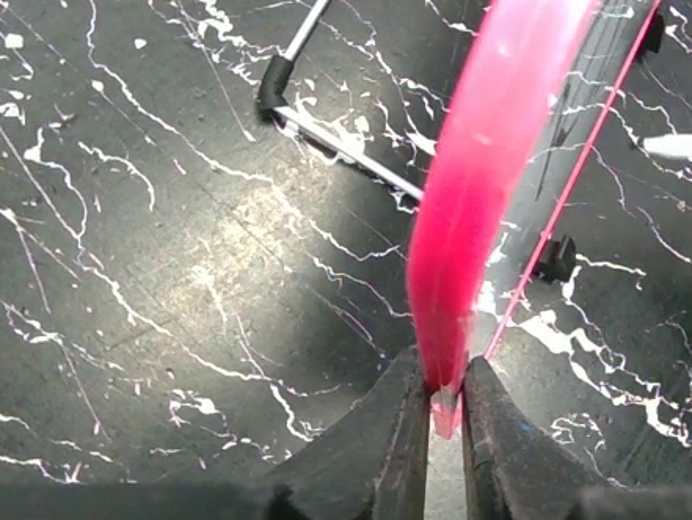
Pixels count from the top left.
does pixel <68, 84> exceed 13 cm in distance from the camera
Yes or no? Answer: yes
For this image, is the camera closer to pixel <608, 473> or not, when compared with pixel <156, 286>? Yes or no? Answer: yes
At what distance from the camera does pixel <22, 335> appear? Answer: 29.1 cm
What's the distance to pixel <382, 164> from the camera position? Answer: 33.0 cm
